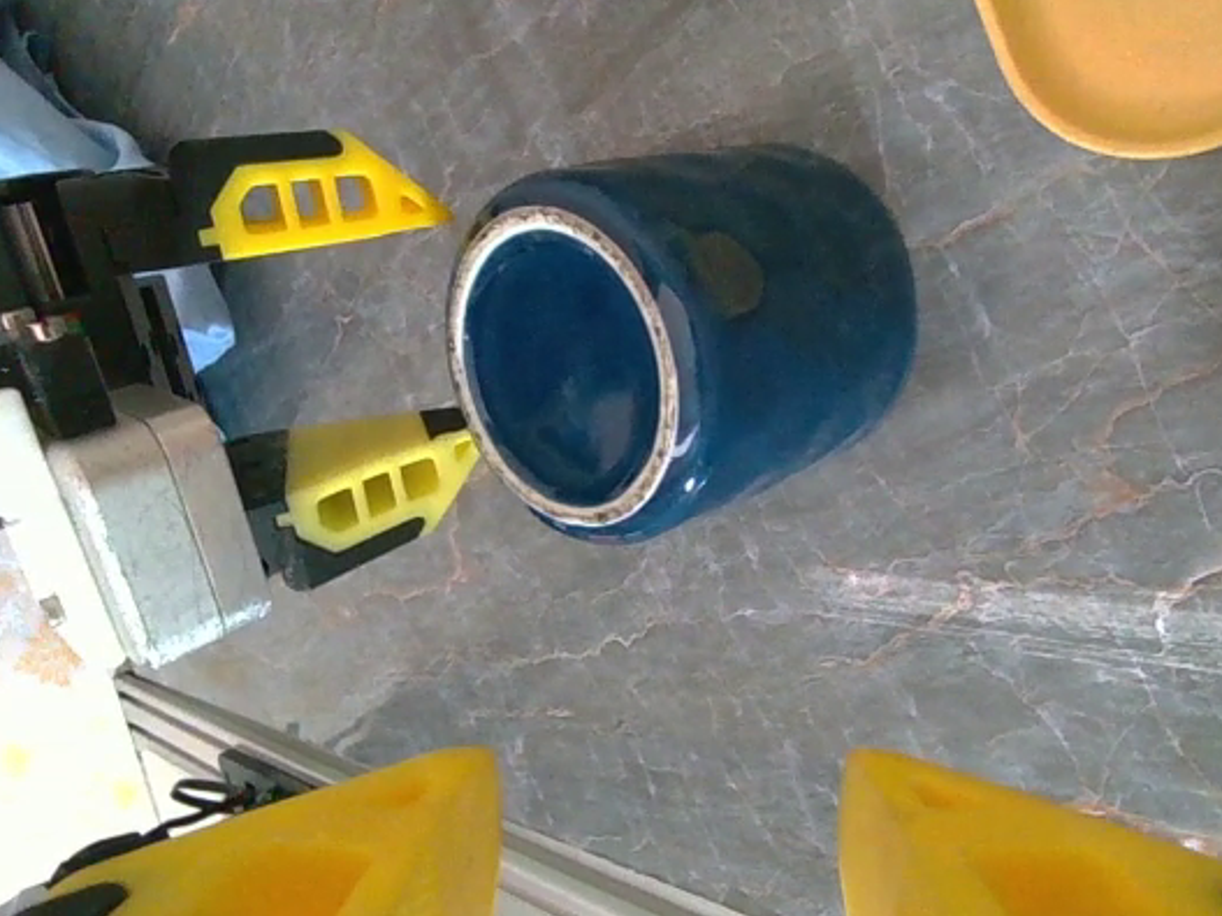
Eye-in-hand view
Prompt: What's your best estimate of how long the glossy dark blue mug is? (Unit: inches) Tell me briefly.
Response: Looks like 4.5 inches.

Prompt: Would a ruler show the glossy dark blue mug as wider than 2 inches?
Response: yep

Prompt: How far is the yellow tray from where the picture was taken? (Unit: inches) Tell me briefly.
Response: Approximately 7.0 inches.

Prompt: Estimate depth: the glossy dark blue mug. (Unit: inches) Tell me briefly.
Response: 6.8 inches or so.

